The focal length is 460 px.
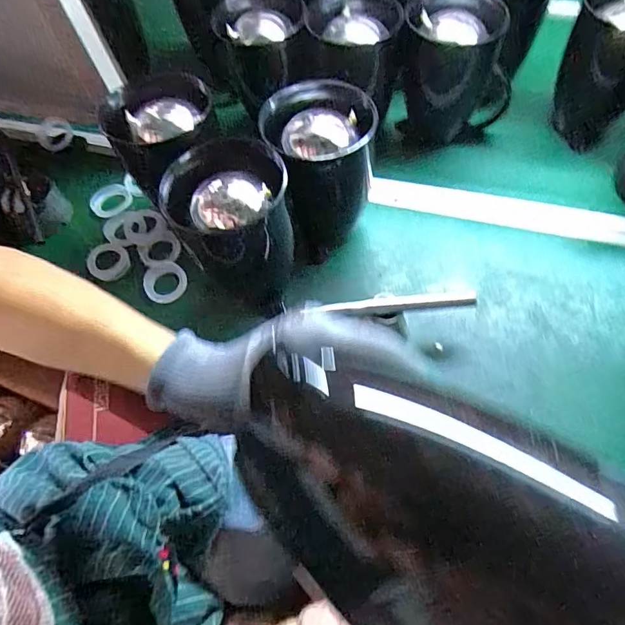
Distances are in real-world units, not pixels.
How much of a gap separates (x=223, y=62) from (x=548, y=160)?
0.53 m

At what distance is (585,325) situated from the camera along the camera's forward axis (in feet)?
1.81

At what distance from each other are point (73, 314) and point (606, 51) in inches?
29.40

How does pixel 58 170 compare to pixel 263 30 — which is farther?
pixel 58 170

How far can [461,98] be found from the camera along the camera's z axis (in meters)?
0.67

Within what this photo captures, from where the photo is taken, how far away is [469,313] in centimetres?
56.3

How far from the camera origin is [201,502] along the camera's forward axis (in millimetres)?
408

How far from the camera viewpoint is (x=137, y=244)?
2.187 ft

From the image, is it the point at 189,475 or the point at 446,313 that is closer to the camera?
the point at 189,475

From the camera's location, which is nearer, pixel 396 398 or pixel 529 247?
pixel 396 398

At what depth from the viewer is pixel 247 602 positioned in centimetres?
45.2

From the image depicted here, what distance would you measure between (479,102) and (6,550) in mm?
749

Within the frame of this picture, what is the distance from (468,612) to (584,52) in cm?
73.4

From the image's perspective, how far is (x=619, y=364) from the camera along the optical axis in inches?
20.88

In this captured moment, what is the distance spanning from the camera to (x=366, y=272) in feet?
2.02

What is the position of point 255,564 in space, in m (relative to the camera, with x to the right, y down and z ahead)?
(-0.053, 0.237, 0.451)

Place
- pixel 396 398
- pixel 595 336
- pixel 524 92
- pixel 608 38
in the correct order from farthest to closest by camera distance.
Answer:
pixel 524 92 → pixel 608 38 → pixel 595 336 → pixel 396 398

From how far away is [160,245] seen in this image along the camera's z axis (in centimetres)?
66.6

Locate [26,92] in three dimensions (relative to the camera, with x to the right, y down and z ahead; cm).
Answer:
(-47.3, -36.7, 75.9)

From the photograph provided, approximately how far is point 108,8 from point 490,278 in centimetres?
78.8

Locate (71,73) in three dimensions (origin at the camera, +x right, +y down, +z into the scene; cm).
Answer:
(-34.4, -34.4, 65.1)

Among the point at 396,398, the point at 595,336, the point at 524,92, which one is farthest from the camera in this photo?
the point at 524,92

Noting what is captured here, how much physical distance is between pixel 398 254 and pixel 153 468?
386 millimetres
